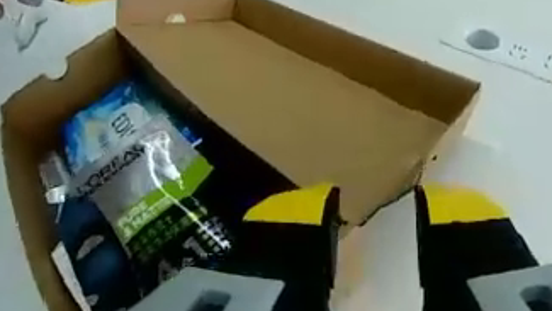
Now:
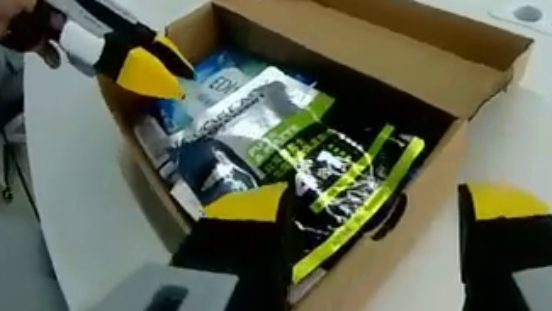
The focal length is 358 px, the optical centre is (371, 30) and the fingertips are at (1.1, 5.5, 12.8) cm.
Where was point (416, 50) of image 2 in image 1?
[344, 90]
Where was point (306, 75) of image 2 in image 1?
[193, 130]
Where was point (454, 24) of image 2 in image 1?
[388, 61]
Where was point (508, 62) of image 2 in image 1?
[449, 114]
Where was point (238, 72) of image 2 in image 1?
[140, 110]
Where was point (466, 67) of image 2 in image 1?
[398, 116]
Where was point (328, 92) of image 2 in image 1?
[208, 157]
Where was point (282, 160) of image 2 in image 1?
[154, 236]
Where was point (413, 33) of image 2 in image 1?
[343, 68]
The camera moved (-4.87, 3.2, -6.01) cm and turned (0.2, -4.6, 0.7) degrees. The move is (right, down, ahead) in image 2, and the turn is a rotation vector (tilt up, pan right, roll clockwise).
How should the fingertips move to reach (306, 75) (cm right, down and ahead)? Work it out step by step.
In image 1: (193, 130)
Lens distortion: too large to triangulate
Depth ≈ 28.5 cm
Right of the camera ≈ -5.3 cm
Down from the camera ≈ 3.7 cm
From the fingertips = (right, down, depth) - fingertips = (-5.3, 3.7, 28.5) - (1.1, 5.5, 12.8) = (-6.4, -1.8, 15.7) cm
Between the fingers? no
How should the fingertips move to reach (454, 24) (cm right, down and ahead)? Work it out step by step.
In image 1: (388, 61)
Lens distortion: small
With the camera's turn undone = (388, 61) rotated by (-0.2, 4.6, -0.7) degrees = (417, 62)
Parallax in y = 62 - 24 = 38 px
Pixels from centre = 62 - 30 = 32 px
Depth = (focal length * move down - pixels from centre * move ahead) / parallax = (358 * 3.2 - 32 * (-6.01)) / 38 = (1145.6 - (-192.32)) / 38 = 1337.92 / 38 = 35.2 cm
Right of the camera = (x - centre x) * depth / focal length = (454 - 371) * 35.2 / 358 = 8.2 cm
Down from the camera = (y - centre y) * depth / focal length = (24 - 30) * 35.2 / 358 = -0.6 cm
From the fingertips = (right, down, depth) - fingertips = (8.2, -0.6, 35.2) - (1.1, 5.5, 12.8) = (7.1, -6.1, 22.4) cm
Between the fingers? no
